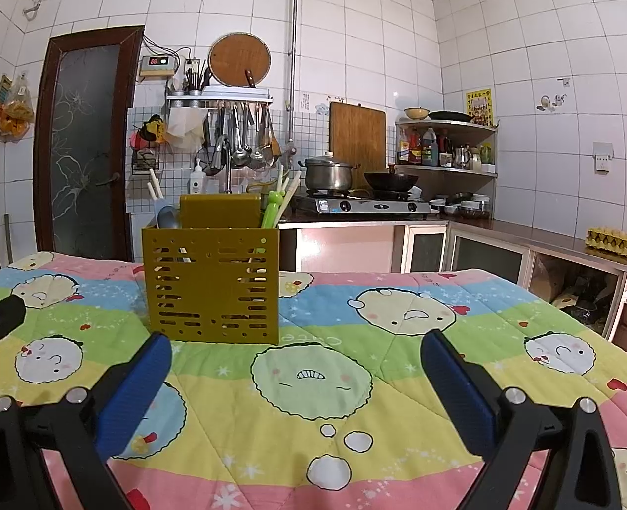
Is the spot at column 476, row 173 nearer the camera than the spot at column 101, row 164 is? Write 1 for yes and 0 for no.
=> 0
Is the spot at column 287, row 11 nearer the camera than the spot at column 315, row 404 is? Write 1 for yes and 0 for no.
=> 0
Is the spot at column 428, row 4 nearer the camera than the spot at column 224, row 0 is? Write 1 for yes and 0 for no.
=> 0
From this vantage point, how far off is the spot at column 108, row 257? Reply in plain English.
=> From where the picture was taken, the spot at column 108, row 257 is about 1.46 m away.
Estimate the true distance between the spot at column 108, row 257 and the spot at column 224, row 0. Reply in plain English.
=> The spot at column 108, row 257 and the spot at column 224, row 0 are 1.71 m apart.
